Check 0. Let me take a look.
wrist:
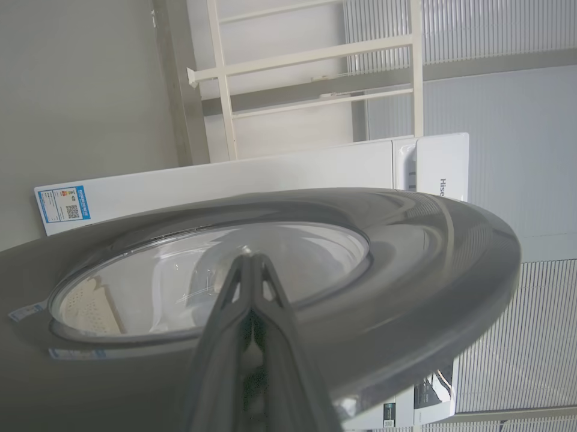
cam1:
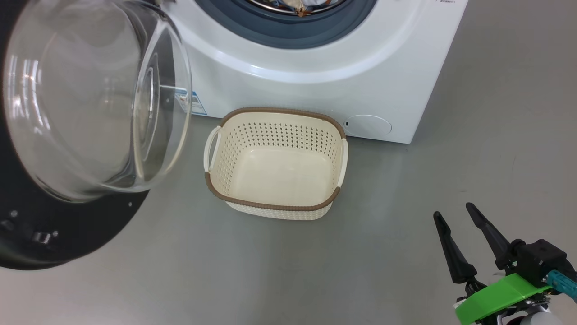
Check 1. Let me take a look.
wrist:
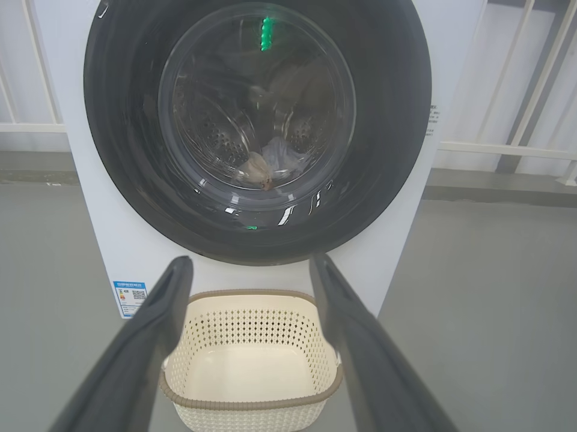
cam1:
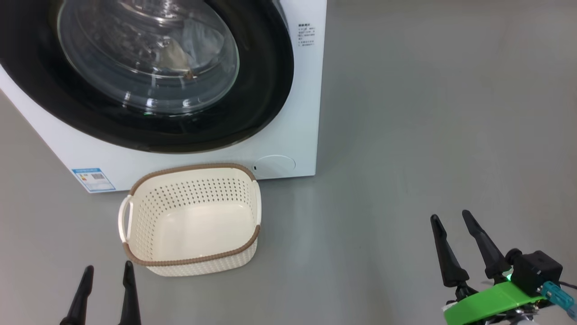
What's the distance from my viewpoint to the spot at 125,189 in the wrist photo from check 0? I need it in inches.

19.8 in

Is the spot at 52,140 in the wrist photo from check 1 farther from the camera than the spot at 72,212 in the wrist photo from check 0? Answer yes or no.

Yes

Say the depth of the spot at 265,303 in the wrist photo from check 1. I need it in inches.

22.6 in

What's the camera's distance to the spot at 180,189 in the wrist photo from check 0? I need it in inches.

19.5 in

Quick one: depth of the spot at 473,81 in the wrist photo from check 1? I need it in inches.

50.1 in

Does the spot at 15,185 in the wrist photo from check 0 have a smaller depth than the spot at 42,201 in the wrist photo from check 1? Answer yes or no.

Yes

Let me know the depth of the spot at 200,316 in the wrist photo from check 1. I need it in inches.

21.7 in

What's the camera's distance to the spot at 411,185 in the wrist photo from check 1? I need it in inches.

19.9 in

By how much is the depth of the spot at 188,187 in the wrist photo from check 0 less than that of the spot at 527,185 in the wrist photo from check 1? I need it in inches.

37.7 in

